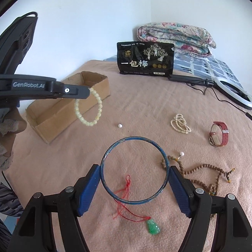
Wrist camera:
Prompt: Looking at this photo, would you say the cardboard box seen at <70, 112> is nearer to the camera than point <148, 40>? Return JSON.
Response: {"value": true}

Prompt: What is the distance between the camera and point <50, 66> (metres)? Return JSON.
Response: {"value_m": 0.465}

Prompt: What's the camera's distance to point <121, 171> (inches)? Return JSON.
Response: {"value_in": 8.1}

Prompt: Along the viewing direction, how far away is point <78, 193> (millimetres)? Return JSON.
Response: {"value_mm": 69}

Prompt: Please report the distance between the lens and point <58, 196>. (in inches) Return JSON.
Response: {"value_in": 2.4}

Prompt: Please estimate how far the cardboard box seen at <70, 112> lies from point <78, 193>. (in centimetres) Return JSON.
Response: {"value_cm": 24.9}

